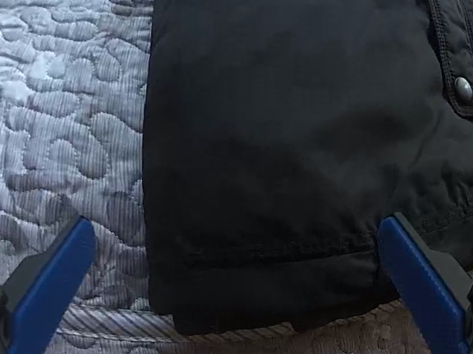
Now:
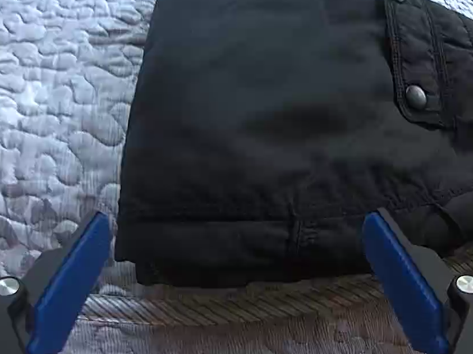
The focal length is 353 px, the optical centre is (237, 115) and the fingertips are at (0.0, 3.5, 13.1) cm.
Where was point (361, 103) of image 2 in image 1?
[417, 99]
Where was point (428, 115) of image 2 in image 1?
out of view
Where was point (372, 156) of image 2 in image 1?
[440, 162]
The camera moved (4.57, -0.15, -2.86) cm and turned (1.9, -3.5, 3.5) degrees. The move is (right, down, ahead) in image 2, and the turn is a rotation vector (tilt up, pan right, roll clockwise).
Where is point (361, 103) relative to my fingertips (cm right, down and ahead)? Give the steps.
Same point in image 1: (417, 99)
Lens distortion: too large to triangulate
Depth by eye ≈ 20.5 cm
Right of the camera ≈ 7.5 cm
Down from the camera ≈ -0.7 cm
Offset = (right, down, depth) - fingertips = (7.5, -0.7, 20.5) - (0.0, 3.5, 13.1) = (7.5, -4.2, 7.4) cm
Between the fingers? no
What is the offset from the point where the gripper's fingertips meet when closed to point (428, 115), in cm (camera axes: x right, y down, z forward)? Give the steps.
Same point in image 1: out of view, so can't triangulate
Depth by eye ≈ 21.2 cm
Right of the camera ≈ 12.8 cm
Down from the camera ≈ 0.0 cm
Offset = (right, down, depth) - fingertips = (12.8, 0.0, 21.2) - (0.0, 3.5, 13.1) = (12.8, -3.5, 8.1) cm
Between the fingers? no
